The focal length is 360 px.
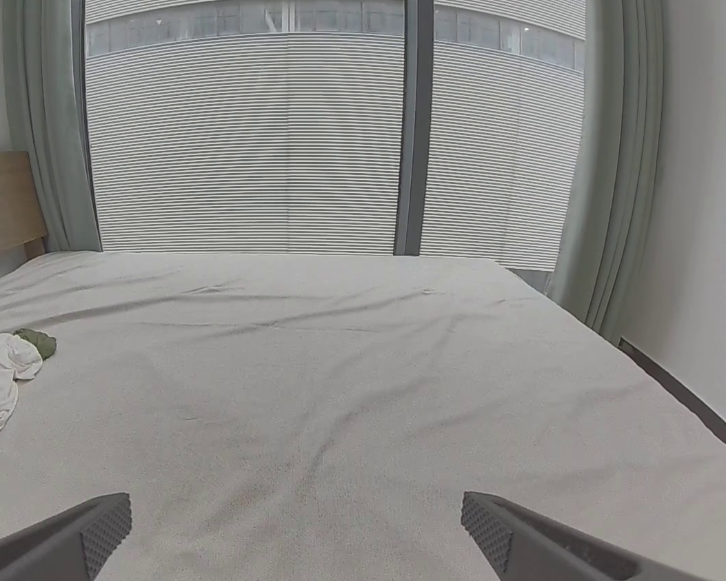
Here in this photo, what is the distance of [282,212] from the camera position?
4.812 ft

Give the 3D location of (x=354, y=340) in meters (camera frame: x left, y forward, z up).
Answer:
(0.017, 0.725, -0.102)

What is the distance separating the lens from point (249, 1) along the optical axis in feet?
3.871

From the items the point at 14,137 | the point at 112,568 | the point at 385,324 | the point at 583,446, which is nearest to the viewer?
the point at 112,568

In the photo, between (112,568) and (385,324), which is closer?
(112,568)

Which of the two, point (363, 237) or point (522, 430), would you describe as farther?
point (363, 237)

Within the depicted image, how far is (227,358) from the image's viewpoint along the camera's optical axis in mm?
613

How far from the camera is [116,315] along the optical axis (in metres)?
0.726

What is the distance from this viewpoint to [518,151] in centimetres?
141.3

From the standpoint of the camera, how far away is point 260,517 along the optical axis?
32.3 centimetres

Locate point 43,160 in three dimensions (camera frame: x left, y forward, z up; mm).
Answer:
(1281, 1067, 579)

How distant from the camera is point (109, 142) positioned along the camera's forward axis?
124.5 cm

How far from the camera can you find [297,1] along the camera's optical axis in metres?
1.214

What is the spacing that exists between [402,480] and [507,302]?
2.521 ft

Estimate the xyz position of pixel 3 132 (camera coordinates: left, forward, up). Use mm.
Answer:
(1468, 967, 723)

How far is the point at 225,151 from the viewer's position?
135.2 cm

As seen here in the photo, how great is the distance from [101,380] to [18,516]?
292mm

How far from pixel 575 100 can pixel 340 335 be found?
4.800 ft

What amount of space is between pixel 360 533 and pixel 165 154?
60.17 inches

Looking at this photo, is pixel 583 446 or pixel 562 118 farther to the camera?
pixel 562 118

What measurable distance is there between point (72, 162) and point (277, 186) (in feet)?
2.861

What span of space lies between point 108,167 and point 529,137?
1.789m

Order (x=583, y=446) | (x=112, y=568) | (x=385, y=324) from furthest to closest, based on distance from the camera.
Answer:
(x=385, y=324) → (x=583, y=446) → (x=112, y=568)
